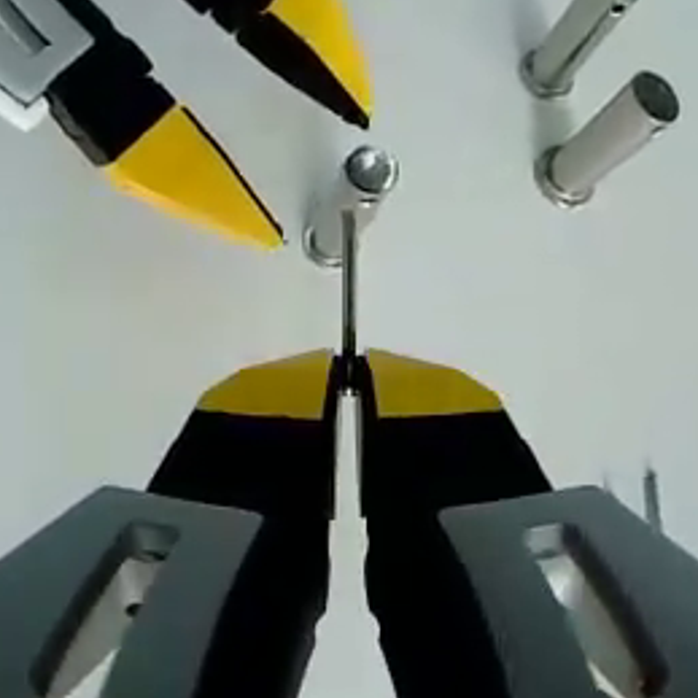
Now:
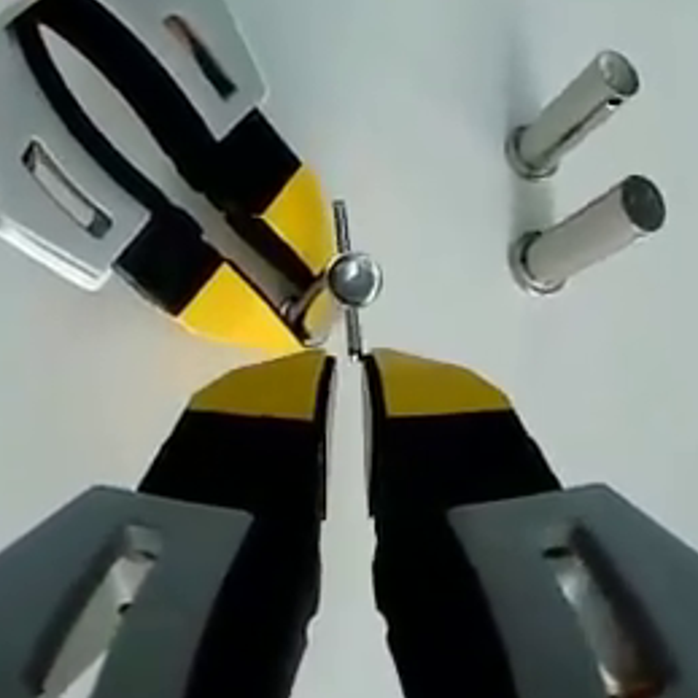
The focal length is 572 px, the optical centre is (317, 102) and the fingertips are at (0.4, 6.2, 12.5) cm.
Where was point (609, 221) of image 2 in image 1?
[625, 121]
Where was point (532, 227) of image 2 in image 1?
[552, 143]
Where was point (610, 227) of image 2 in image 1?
[627, 127]
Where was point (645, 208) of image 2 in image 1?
[658, 102]
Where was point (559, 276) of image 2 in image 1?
[585, 184]
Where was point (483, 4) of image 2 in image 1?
out of view
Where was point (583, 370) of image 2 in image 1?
[618, 281]
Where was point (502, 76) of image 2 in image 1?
[508, 3]
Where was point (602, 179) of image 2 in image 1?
[613, 83]
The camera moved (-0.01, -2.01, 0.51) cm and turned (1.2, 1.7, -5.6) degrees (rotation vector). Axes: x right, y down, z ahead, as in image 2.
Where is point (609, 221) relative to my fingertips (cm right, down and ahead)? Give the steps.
Same point in image 1: (625, 121)
Lens distortion: too large to triangulate
Depth ≈ 15.7 cm
Right of the camera ≈ 9.0 cm
Down from the camera ≈ 3.7 cm
Offset = (right, down, depth) - fingertips = (9.0, 3.7, 15.7) - (0.4, 6.2, 12.5) = (8.6, -2.5, 3.2) cm
Between the fingers? no
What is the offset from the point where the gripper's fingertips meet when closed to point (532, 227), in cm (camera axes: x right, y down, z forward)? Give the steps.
Same point in image 1: (552, 143)
Lens distortion: too large to triangulate
Depth ≈ 21.3 cm
Right of the camera ≈ 8.5 cm
Down from the camera ≈ 5.0 cm
Offset = (right, down, depth) - fingertips = (8.5, 5.0, 21.3) - (0.4, 6.2, 12.5) = (8.1, -1.2, 8.8) cm
Between the fingers? no
